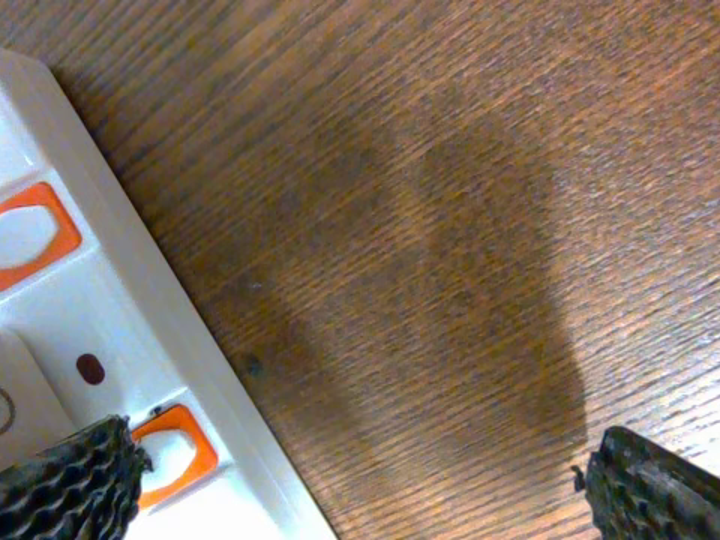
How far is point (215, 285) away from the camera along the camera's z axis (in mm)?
119

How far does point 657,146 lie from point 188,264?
0.347ft

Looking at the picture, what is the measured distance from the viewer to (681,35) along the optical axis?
0.089 meters

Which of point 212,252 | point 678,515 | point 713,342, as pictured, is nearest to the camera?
point 678,515

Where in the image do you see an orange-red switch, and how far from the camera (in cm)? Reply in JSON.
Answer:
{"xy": [170, 440], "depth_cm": 10.1}

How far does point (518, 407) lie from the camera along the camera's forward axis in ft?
0.352

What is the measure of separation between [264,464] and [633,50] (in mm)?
113

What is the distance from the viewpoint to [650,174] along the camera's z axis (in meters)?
0.093

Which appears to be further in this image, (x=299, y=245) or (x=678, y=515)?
(x=299, y=245)

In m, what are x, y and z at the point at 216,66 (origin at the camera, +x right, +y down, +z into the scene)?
(-0.033, -0.047, 0.112)

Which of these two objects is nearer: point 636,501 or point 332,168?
point 636,501

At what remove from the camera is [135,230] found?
0.368 ft

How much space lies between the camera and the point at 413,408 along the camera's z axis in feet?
0.371

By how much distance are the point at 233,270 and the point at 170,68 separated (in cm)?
5.0

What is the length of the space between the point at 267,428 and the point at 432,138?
0.257ft

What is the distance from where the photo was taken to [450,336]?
0.357 feet

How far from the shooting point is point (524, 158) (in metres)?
0.099

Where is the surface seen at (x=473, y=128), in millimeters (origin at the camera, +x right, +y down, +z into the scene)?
(24, -29, 101)
